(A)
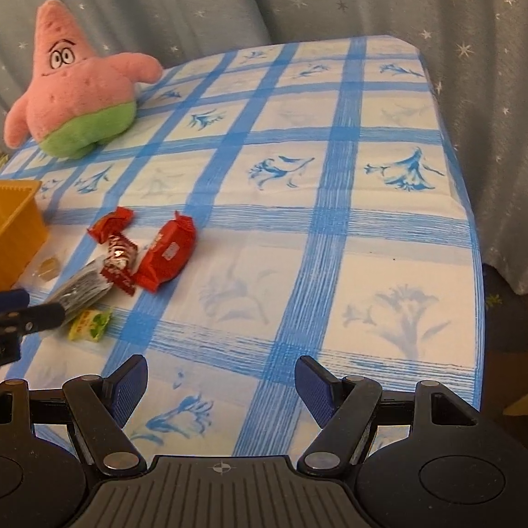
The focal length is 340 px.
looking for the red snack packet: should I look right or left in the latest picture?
left
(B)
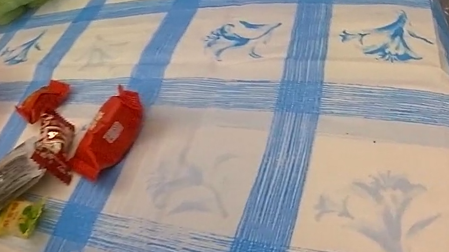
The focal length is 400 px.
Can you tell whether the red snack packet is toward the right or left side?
left
